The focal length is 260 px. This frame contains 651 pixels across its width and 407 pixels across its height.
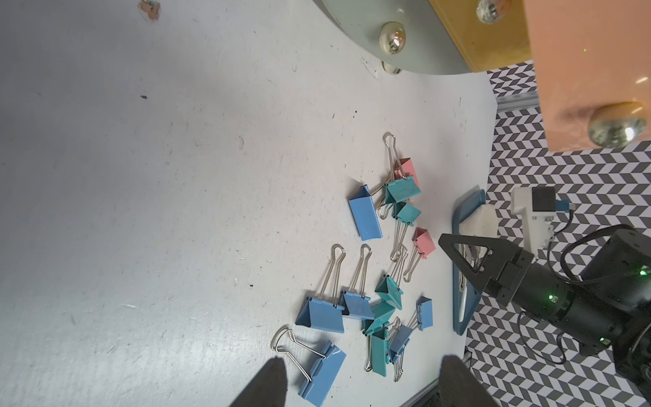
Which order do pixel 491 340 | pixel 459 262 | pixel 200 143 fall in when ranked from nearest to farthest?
pixel 200 143 → pixel 459 262 → pixel 491 340

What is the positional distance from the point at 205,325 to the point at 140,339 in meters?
0.04

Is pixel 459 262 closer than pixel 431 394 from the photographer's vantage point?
Yes

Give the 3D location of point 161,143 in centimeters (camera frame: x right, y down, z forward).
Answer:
(-9.5, -3.2, 16.4)

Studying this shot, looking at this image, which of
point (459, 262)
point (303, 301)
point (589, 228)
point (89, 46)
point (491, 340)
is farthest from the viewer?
point (491, 340)

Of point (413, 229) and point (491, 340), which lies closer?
point (413, 229)

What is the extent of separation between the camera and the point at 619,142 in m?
0.12

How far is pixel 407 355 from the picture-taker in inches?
16.54

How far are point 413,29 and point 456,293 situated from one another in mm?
542

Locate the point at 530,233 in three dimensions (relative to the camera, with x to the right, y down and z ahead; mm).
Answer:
(258, 35, 305)

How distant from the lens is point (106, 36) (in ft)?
0.48

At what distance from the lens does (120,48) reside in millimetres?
150

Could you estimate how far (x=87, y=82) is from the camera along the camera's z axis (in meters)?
0.14

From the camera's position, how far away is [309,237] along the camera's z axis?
0.25m

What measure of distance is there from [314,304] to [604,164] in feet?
2.75

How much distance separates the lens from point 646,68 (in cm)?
8.7

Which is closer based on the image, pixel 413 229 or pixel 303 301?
pixel 303 301

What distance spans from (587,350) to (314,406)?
0.32 metres

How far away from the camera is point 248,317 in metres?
0.21

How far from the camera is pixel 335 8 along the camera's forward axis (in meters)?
0.20

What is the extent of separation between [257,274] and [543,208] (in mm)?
333

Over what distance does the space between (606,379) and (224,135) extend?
930mm

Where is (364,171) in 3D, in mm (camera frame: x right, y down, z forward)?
(48, -34, 308)
